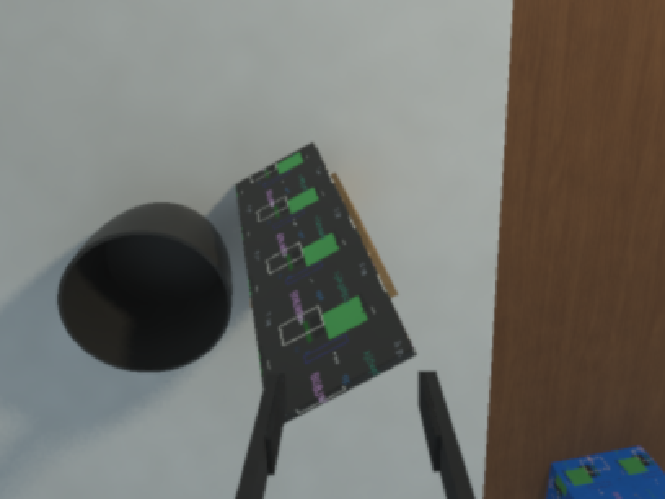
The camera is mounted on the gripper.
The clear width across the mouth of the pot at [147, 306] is 100 millimetres.
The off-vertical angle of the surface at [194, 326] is 6 degrees.
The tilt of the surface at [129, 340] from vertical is 3 degrees.
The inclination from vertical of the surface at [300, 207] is 11 degrees.
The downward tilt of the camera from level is 63 degrees.
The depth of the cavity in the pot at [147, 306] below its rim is 68 millimetres.
